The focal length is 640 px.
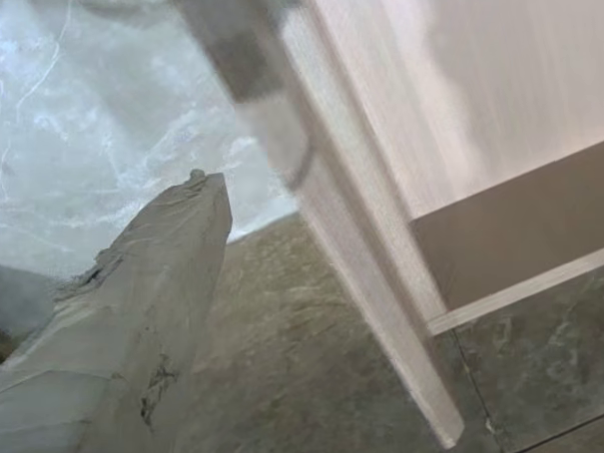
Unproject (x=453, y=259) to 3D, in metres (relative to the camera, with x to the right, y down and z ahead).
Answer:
(0.124, 0.027, 0.515)

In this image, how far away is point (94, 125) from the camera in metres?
0.761

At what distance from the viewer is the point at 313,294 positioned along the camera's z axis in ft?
2.434

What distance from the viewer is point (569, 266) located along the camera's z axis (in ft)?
1.497

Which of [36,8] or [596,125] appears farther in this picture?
[36,8]

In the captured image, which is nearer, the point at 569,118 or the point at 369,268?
the point at 369,268

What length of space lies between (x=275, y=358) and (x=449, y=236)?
0.849ft

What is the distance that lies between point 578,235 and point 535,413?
15.7 centimetres

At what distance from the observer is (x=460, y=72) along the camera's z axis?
1.596 ft

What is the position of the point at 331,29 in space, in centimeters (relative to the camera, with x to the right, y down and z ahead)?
(2.3, -13.9, 46.4)

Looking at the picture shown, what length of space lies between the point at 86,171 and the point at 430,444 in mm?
497

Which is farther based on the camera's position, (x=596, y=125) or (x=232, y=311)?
(x=232, y=311)

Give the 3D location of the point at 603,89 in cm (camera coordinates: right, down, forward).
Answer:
(24.7, -11.4, 49.9)

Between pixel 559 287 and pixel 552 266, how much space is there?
142 millimetres

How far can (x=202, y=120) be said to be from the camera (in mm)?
765

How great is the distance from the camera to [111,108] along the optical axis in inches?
29.58

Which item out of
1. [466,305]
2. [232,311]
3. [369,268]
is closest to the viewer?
[369,268]

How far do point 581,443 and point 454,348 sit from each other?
0.510 ft

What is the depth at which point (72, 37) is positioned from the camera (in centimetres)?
70.5

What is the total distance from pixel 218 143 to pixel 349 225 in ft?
1.557

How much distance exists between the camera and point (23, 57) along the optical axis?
0.716m

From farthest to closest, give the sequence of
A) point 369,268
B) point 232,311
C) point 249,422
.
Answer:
point 232,311 > point 249,422 > point 369,268

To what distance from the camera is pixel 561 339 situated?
0.545m
